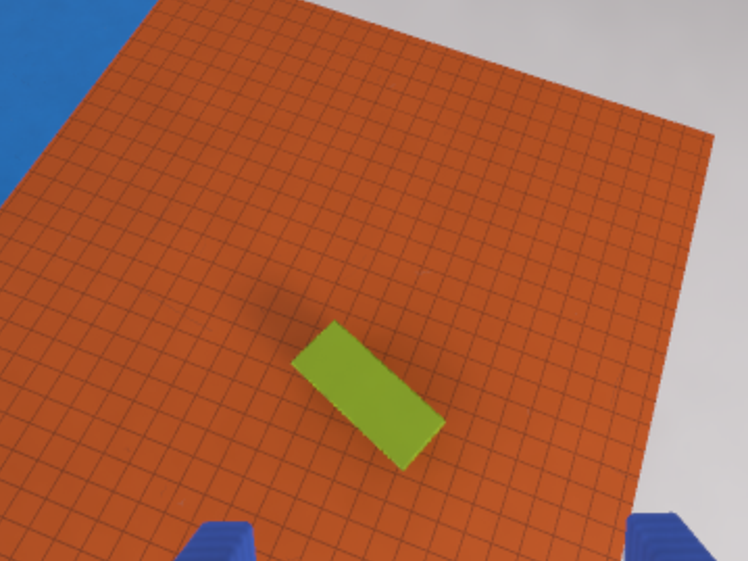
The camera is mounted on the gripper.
approach-axis distance from fingertips to the block (millimetres) = 118
finger-to-pixel <630, 117> gap (millimetres) = 304
pixel <361, 405> camera distance (millimetres) = 207
pixel <609, 388> along-axis offset from the fingertips (millimetres) = 159
